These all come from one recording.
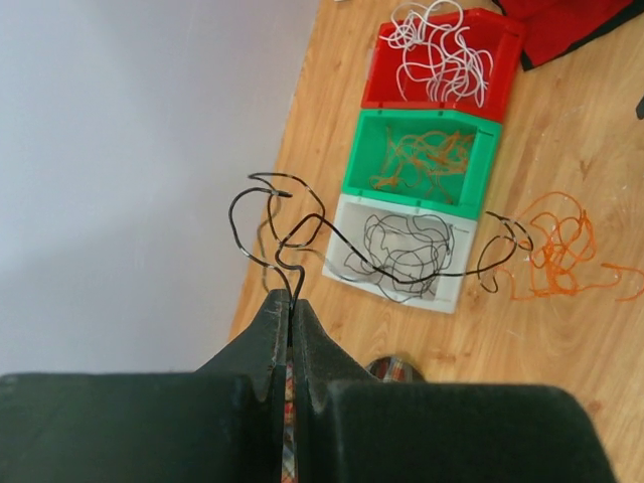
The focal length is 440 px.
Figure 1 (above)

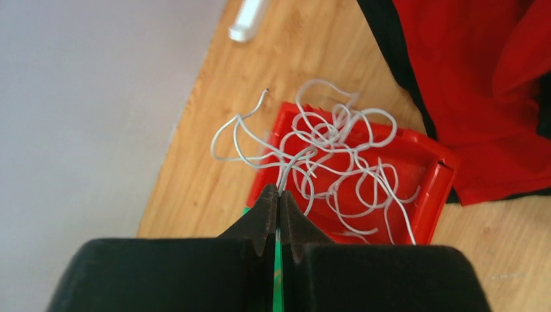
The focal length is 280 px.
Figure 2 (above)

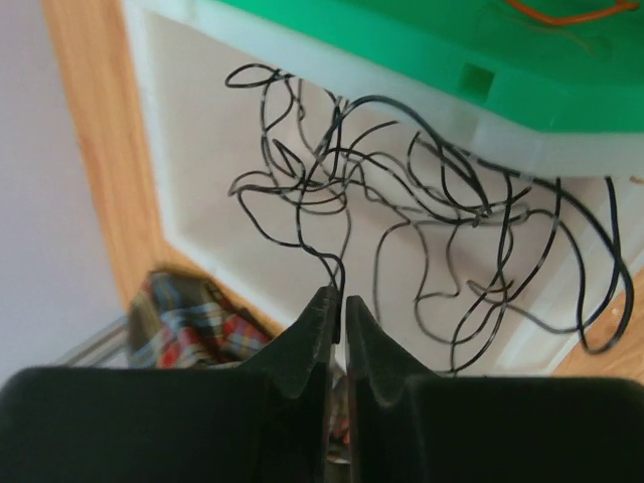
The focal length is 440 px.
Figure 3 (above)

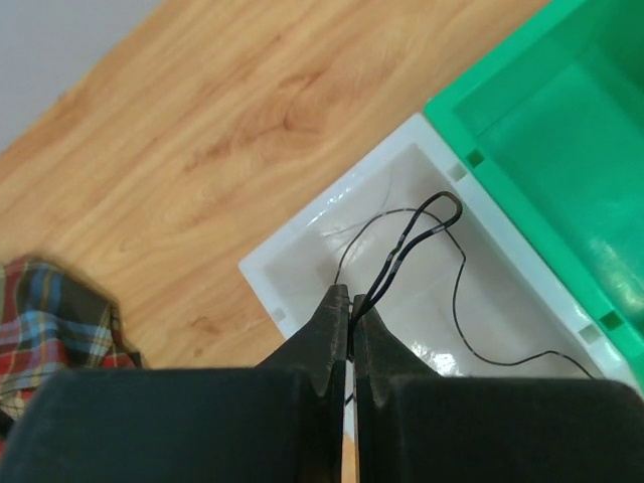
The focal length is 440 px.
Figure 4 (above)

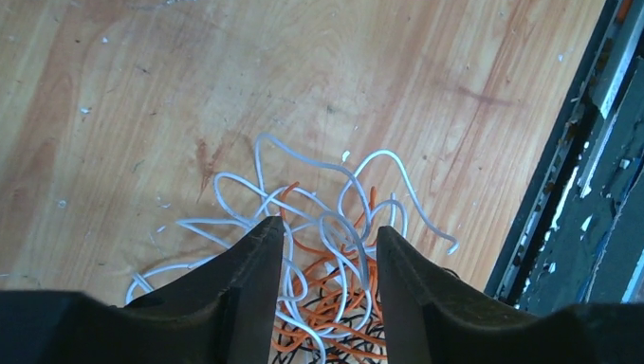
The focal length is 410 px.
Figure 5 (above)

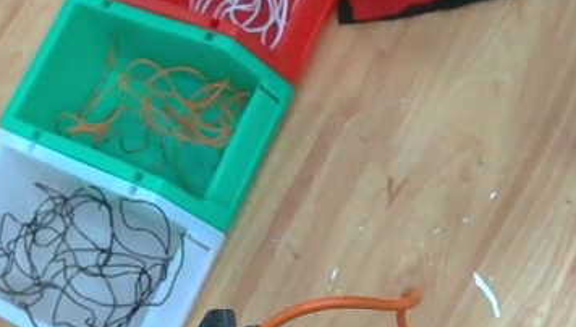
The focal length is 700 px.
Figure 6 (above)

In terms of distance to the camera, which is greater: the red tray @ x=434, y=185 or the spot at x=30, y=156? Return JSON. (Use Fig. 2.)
{"estimate": "spot at x=30, y=156"}

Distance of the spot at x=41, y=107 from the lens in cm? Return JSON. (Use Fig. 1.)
{"estimate_cm": 52}

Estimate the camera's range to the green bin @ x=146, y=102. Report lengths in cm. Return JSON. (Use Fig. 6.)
{"estimate_cm": 54}

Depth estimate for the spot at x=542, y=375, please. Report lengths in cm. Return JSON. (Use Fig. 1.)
{"estimate_cm": 52}

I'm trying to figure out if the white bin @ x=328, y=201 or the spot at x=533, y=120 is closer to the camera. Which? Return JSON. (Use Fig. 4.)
{"estimate": "white bin @ x=328, y=201"}

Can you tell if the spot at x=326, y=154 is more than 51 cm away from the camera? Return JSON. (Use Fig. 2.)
{"estimate": false}

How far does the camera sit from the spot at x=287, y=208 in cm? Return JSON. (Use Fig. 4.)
{"estimate_cm": 31}

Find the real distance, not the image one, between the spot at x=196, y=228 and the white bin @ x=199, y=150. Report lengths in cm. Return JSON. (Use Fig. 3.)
{"estimate_cm": 4}

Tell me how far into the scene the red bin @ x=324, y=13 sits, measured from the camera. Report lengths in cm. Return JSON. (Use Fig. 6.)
{"estimate_cm": 55}

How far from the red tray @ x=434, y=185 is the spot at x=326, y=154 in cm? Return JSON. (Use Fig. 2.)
{"estimate_cm": 11}

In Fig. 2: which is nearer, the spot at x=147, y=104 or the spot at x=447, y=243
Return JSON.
{"estimate": "spot at x=447, y=243"}

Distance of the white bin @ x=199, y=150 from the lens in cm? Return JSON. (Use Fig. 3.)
{"estimate_cm": 19}

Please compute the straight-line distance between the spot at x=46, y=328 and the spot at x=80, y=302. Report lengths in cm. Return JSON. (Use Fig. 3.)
{"estimate_cm": 5}

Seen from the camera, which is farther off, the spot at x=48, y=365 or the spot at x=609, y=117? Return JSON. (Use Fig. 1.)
{"estimate": "spot at x=48, y=365"}

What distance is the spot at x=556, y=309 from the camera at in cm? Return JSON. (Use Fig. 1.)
{"estimate_cm": 51}

